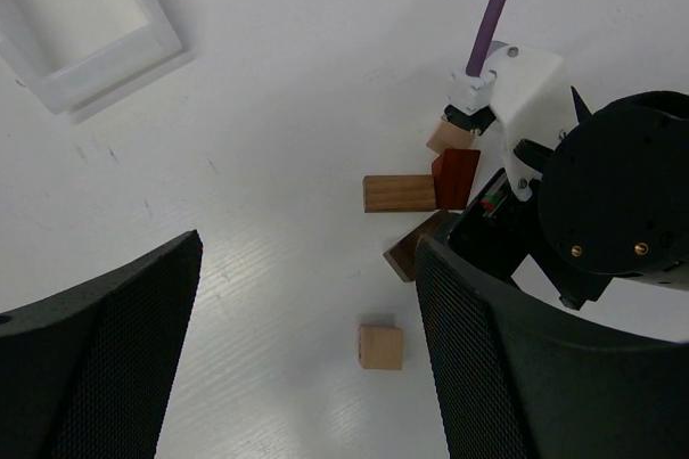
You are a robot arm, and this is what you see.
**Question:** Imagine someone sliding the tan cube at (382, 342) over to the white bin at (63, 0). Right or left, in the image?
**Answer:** left

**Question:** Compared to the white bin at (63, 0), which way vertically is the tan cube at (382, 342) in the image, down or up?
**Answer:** down

